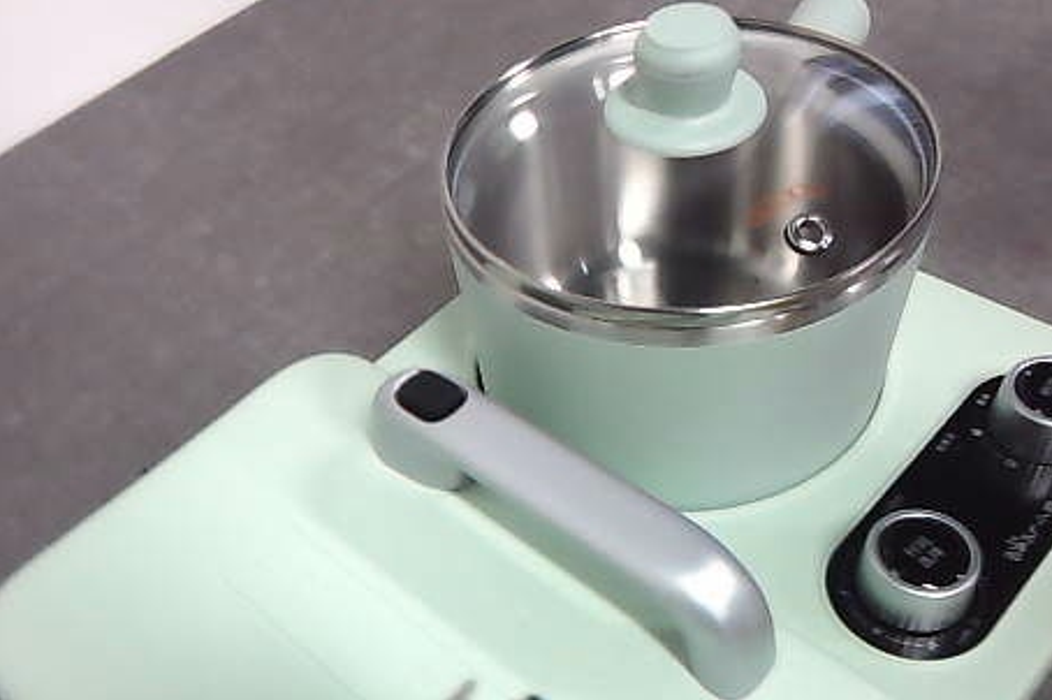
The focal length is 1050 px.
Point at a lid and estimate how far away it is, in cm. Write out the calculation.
Pixel: (696, 177)
Endpoints: (445, 211), (937, 134)
Size in the image = √((937 - 445)² + (211 - 134)²) = 498 px
Physical size ≈ 15.3 cm
Distance from the camera = focal length · physical size / size in the image = 1050 · 15.3 / 498 = 32.3 cm
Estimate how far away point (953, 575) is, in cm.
31.9
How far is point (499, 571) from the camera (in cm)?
31.7
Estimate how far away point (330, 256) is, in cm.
56.0
